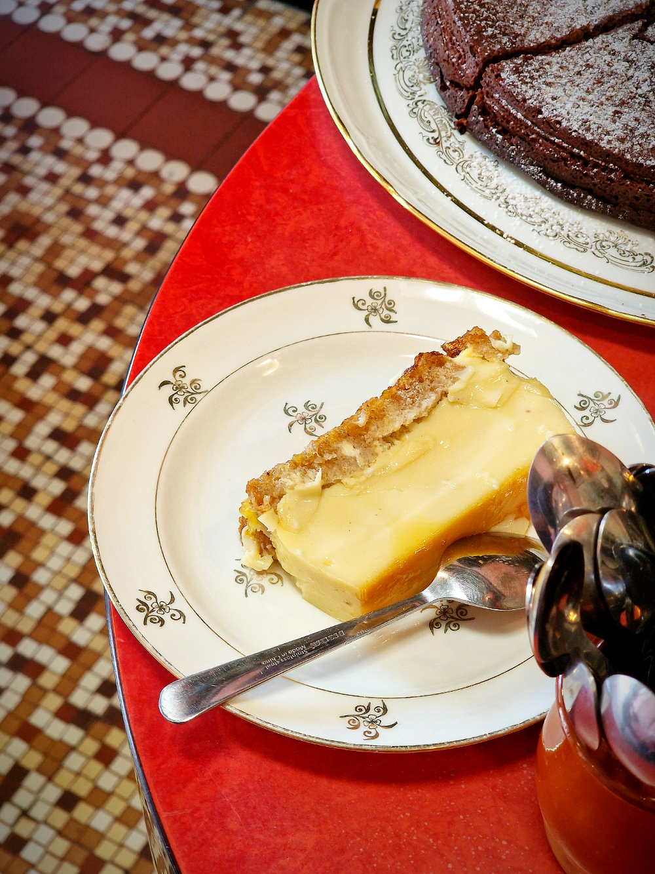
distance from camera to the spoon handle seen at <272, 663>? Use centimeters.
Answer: 38.2 cm
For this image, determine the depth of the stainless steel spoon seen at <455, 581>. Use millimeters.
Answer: 409 mm
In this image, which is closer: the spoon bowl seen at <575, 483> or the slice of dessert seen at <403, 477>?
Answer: the spoon bowl
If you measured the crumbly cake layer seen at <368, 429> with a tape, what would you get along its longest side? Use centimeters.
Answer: 11.7 cm
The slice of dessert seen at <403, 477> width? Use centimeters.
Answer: 5.7 cm
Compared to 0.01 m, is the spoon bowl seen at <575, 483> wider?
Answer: yep
